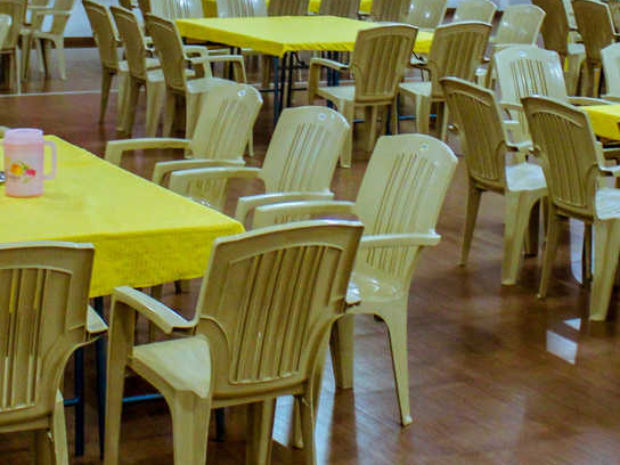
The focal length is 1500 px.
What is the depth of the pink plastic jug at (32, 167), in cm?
476.6
